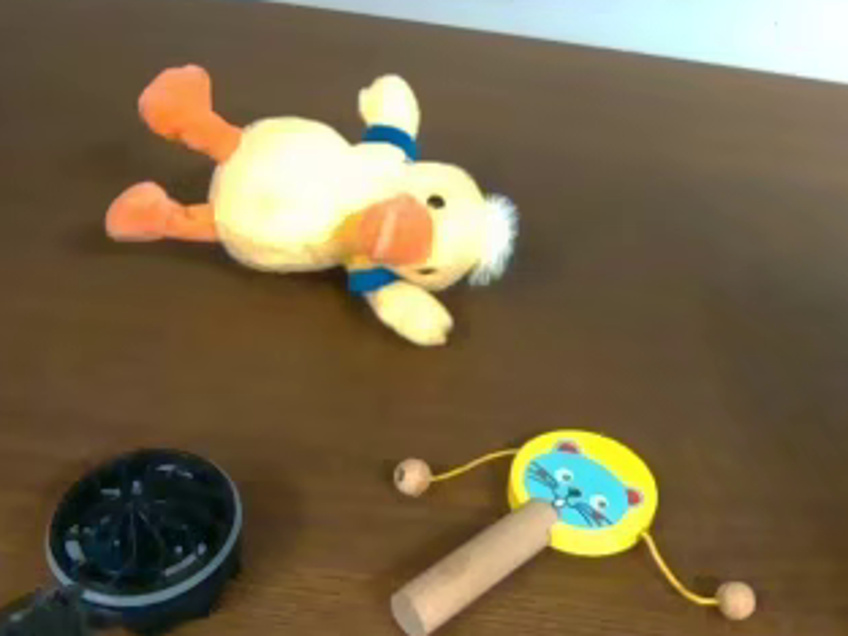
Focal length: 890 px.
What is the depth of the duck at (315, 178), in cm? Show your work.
Physical size ≈ 15.4 cm
Opposite edges: (143, 119), (513, 246)
Apparent size = √((513 − 143)² + (246 − 119)²) = 391 px
Depth = focal length × physical size / apparent size = 890 × 15.4 / 391 = 35.1 cm
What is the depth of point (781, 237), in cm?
44.3
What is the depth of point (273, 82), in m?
0.502
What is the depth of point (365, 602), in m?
0.259
